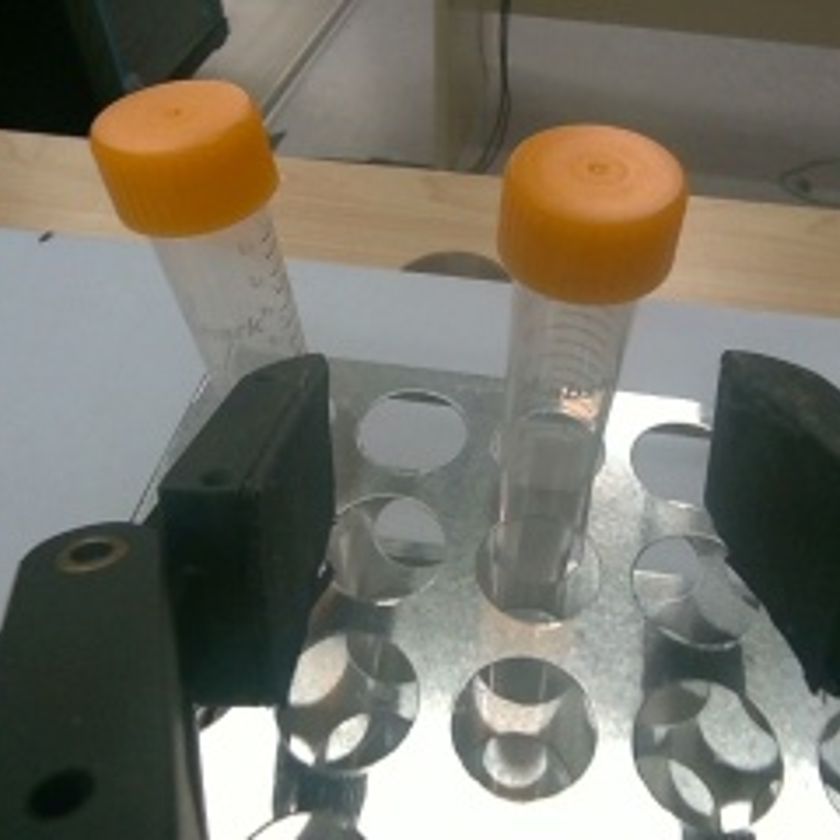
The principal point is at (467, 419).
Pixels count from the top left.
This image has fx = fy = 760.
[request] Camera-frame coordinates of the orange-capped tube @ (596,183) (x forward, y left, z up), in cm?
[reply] (8.3, -1.4, 2.6)
